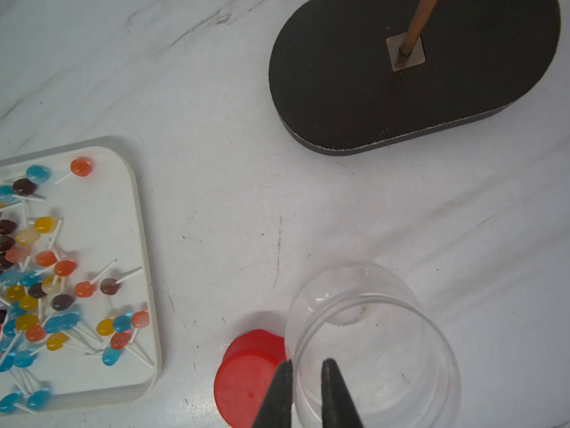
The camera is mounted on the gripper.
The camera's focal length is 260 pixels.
> If the white tray at pixel (x=97, y=200) were slid sideways to the farther side edge of the photo, which edge would it reach, right or left?
right
> If a hook dragged the white tray at pixel (x=97, y=200) horizontally until it reached the nearer side edge of the picture, would it move left or right?
left
